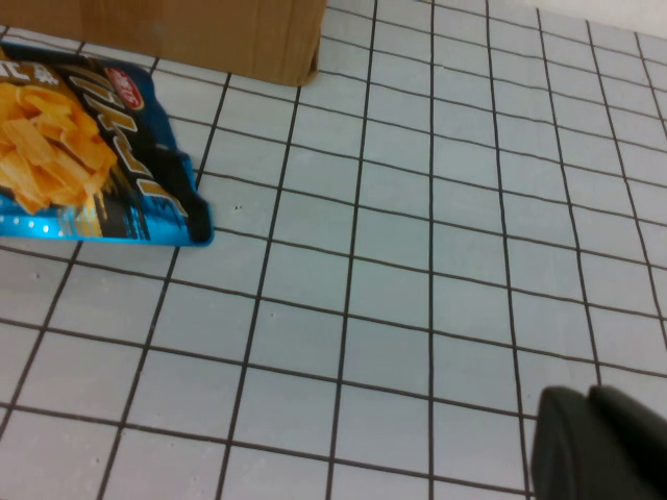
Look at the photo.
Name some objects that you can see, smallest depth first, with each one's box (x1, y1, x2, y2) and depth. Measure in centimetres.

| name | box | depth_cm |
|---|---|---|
| blue snack bag | [0, 43, 214, 246] | 31.9 |
| brown cardboard box | [0, 0, 325, 85] | 40.3 |

